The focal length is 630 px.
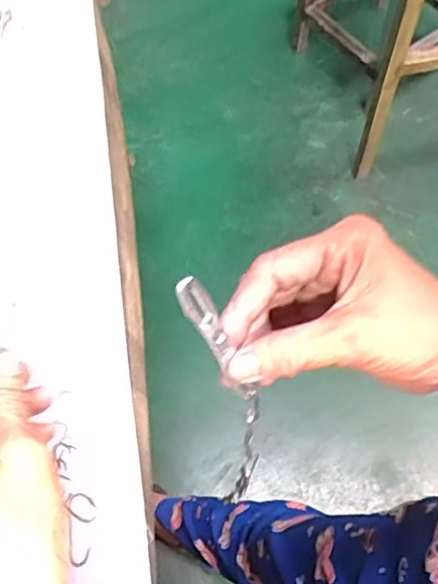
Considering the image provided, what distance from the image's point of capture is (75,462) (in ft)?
1.34

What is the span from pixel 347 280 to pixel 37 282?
280 mm

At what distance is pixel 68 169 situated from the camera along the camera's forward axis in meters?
0.52

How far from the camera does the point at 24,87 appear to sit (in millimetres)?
565

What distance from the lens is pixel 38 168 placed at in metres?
0.52

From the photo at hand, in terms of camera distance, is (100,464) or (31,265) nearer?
(100,464)

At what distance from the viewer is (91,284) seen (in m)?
0.48

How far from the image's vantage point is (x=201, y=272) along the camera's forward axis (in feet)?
5.06

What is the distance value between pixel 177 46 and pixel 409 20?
728 mm

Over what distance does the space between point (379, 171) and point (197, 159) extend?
0.42 m

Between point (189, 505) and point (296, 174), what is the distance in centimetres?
85.4

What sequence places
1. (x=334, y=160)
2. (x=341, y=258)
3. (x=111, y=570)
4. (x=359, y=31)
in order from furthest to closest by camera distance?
(x=359, y=31) → (x=334, y=160) → (x=111, y=570) → (x=341, y=258)

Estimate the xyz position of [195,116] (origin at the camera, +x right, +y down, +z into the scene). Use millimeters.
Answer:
(-56, -419, 1540)

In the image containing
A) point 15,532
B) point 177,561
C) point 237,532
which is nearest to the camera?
point 15,532

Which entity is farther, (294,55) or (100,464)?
(294,55)

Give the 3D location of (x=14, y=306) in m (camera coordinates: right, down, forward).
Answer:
(-0.150, 0.011, 0.461)

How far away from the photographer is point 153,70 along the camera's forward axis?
1.59 m

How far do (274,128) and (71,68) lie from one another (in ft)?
3.31

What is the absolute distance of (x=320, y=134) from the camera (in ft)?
5.07

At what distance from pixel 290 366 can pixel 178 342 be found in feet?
3.78

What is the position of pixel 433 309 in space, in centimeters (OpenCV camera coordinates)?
(9.1, 0.8, 26.5)

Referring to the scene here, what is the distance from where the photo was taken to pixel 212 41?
1.68 m

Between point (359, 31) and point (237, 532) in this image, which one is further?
point (359, 31)
